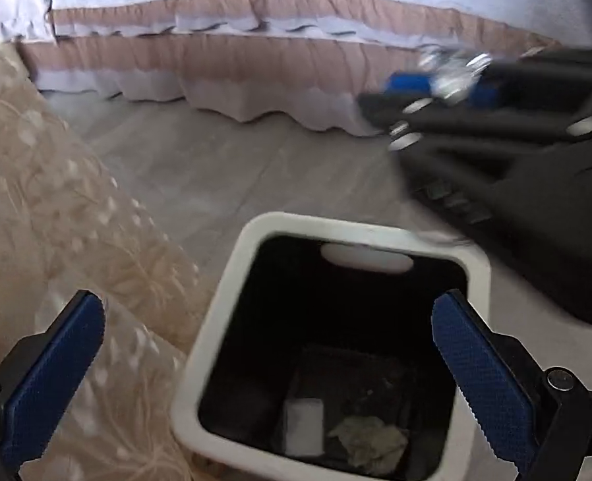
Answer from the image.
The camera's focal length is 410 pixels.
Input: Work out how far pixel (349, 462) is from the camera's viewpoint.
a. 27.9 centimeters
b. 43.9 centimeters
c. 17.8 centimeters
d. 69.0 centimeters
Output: b
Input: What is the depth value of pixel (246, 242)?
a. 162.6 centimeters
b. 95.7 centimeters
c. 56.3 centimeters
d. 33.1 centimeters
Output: d
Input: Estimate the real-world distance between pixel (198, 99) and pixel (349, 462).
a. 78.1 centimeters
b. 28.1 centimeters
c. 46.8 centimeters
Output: a
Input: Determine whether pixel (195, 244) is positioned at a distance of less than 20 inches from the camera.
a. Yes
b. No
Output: b
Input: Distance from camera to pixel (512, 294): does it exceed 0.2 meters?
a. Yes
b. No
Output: a
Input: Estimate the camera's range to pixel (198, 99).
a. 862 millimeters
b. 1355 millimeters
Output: a
